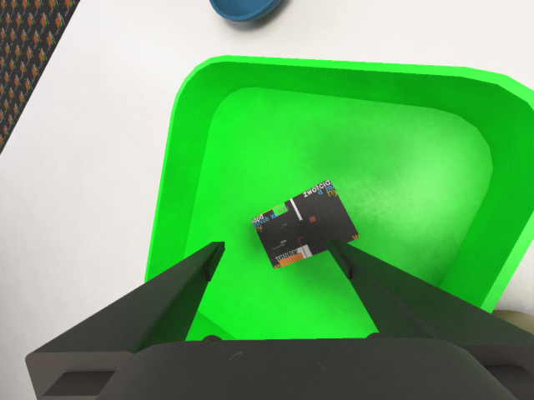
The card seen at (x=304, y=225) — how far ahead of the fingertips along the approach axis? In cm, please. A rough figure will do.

approximately 4 cm

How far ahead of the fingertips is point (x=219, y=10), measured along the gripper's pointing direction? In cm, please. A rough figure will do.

approximately 8 cm

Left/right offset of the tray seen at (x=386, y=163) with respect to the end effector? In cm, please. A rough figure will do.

right by 8 cm

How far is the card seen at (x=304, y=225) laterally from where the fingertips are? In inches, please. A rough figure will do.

right by 1 in

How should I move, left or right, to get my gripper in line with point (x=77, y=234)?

left

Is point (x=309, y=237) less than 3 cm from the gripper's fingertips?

no

